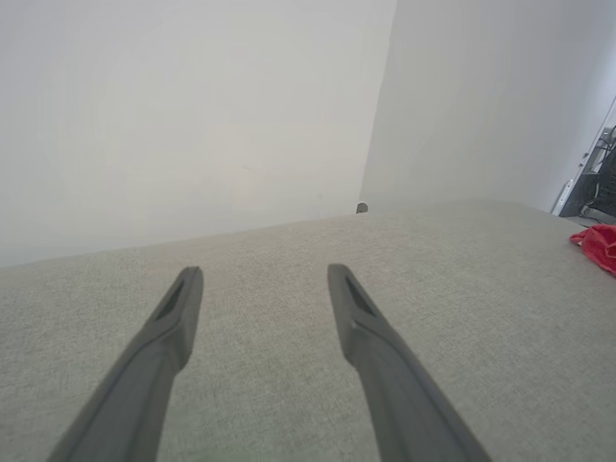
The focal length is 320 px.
**Question:** The spot at pixel [122, 257] or the spot at pixel [588, 425], farther from camera?
**Answer:** spot at pixel [122, 257]

**Question:** The spot at pixel [274, 314] or the spot at pixel [32, 79], farther from camera?
**Answer:** spot at pixel [32, 79]

**Question:** The spot at pixel [288, 323] or the spot at pixel [612, 235], farther from camera?
**Answer:** spot at pixel [612, 235]

